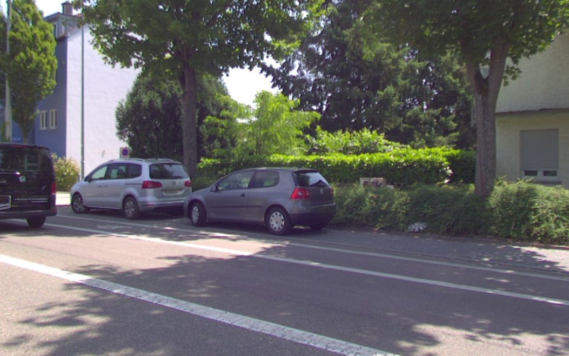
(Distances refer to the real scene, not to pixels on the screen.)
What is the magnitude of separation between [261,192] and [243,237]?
118cm

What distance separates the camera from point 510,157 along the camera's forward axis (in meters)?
41.7

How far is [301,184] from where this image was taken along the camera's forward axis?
11794 mm

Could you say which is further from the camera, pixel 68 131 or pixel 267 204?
pixel 68 131

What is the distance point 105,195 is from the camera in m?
15.9

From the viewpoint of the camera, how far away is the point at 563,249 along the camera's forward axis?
1015cm

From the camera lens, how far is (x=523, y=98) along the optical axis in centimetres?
1912

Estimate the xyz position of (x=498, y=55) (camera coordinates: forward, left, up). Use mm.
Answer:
(11734, -4592, 2564)

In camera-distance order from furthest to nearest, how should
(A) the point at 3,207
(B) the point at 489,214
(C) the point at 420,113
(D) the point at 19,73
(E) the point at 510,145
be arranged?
(E) the point at 510,145
(C) the point at 420,113
(D) the point at 19,73
(B) the point at 489,214
(A) the point at 3,207

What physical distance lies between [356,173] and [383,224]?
5.39m

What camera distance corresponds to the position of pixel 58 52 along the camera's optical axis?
33.1 meters

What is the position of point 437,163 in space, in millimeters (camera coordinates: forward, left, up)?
(16274, -4524, 448)

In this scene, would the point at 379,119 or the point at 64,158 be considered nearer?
the point at 64,158

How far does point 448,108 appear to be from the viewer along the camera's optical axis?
4197cm

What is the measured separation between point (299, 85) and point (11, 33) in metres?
17.3

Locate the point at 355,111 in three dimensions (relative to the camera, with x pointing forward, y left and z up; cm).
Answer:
(3427, -447, 412)

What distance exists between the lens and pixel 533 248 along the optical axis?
1045cm

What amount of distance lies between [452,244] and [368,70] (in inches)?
941

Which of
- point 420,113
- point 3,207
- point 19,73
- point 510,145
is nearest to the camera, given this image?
point 3,207

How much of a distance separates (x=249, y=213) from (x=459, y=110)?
32.4m

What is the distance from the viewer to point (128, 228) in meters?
13.1

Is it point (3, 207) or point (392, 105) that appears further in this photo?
point (392, 105)

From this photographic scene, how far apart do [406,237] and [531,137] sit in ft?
32.0
